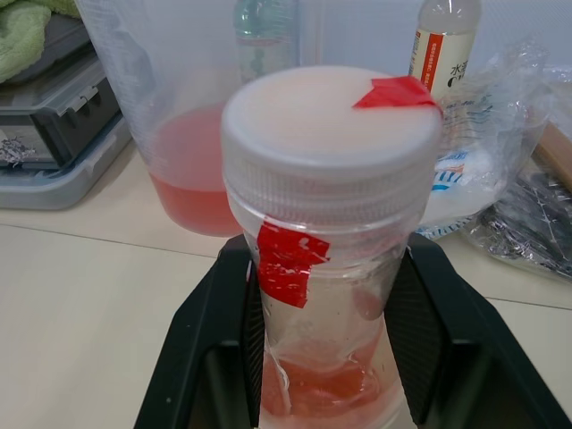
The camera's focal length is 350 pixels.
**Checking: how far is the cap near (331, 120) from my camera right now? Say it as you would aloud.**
Six centimetres.

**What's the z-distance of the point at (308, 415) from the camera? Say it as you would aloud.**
Ten centimetres.

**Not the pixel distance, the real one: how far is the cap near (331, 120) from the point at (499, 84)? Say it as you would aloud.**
Thirty-two centimetres.

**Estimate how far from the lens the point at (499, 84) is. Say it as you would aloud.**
Thirty-one centimetres.

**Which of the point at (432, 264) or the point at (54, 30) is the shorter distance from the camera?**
The point at (432, 264).

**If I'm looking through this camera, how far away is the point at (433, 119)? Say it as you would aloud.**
Six centimetres.

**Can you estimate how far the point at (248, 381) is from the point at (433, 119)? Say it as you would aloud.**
Six centimetres.

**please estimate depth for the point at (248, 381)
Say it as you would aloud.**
Six centimetres.

